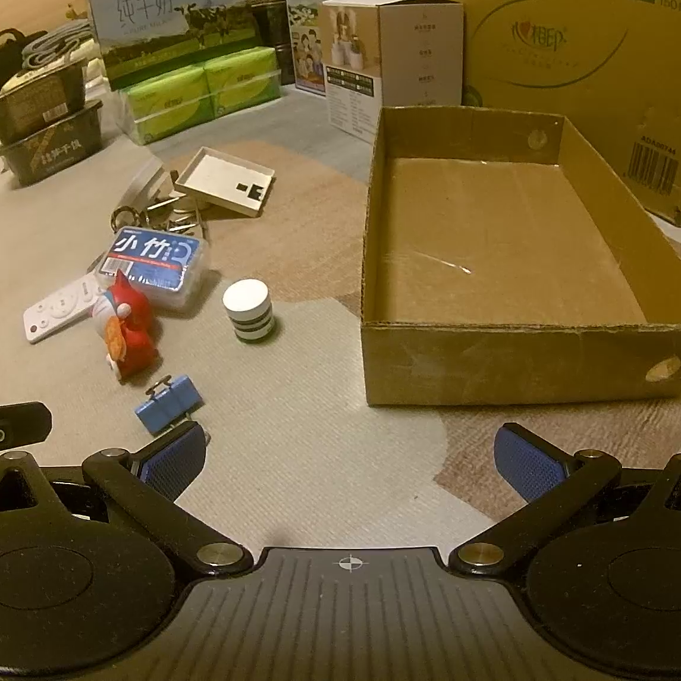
from the camera's view, the white striped jar is, relative to the empty open cardboard box located at 518,241, on the left.
Pushing the white striped jar to the small beige tray located at 226,189 moves it, in depth from the camera, farther
The horizontal direction the empty open cardboard box located at 518,241 must move in the image to reach the white remote is left.
